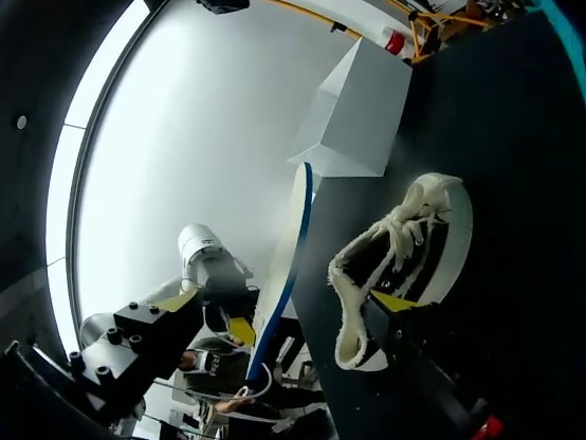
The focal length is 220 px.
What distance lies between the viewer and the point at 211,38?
1251 mm

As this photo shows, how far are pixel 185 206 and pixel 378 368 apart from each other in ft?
5.170

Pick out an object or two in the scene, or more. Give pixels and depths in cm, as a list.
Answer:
- shoe [401,262]: 18.7 cm
- insole [290,252]: 16.2 cm

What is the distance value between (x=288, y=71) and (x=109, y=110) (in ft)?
5.014

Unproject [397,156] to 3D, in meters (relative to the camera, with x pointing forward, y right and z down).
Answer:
(0.372, 0.195, -0.119)

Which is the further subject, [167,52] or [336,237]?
[167,52]

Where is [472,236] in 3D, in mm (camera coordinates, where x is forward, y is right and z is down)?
(180, 192, 18)

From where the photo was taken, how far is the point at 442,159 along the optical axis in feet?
0.837

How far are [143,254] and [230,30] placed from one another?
1958mm

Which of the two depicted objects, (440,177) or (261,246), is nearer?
(440,177)

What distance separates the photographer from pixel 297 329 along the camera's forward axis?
1477mm

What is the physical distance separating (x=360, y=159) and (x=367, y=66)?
204mm

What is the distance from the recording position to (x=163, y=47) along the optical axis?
1.200m

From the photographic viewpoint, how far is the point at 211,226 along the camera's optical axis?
1.553 meters

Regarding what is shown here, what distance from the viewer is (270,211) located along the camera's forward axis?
1620 mm

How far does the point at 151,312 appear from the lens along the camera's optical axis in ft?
0.240

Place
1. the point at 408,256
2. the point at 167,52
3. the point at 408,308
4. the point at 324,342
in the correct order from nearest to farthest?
the point at 408,308 < the point at 408,256 < the point at 324,342 < the point at 167,52

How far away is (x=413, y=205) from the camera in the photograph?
0.196m
